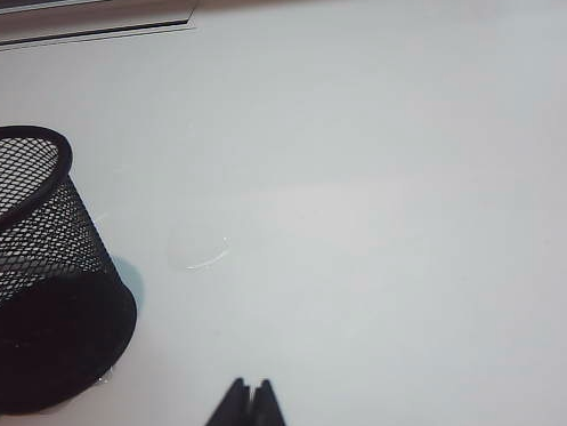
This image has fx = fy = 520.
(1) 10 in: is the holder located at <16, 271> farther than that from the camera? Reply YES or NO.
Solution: NO
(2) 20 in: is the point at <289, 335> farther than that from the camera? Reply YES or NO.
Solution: NO
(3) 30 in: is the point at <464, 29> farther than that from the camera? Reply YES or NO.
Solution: NO
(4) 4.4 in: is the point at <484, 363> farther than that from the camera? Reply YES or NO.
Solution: YES
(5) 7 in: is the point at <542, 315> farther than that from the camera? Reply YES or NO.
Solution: YES
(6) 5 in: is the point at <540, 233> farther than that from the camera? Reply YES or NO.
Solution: YES
